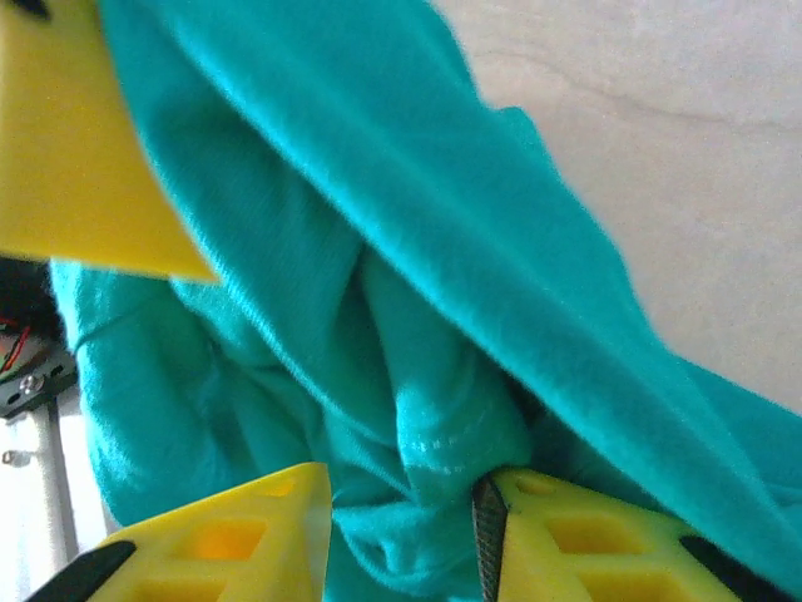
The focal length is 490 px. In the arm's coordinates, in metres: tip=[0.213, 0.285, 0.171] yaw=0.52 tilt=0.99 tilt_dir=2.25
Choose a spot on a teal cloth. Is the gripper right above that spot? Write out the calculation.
Teal cloth: pixel (424, 322)
Going straight down, the gripper lands at: (403, 488)
Offset right in the image ≈ 0.010 m
Offset up in the image ≈ 0.020 m
Image right, in the arm's axes = (cos(yaw), sin(yaw)) = (cos(0.52), sin(0.52)) = (0.868, 0.497)
Image up, in the arm's axes = (-sin(yaw), cos(yaw)) = (-0.497, 0.868)
Move = offset right × image right + offset up × image up = 0.010 × (0.868, 0.497) + 0.020 × (-0.497, 0.868) = (-0.001, 0.022) m
New position = tip + move = (0.213, 0.285) + (-0.001, 0.022) = (0.212, 0.307) m
Distance to move = √((-0.001)² + 0.022²) = 0.022 m
Lined up (within 0.02 m)? 0.022 ≥ 0.02, so no
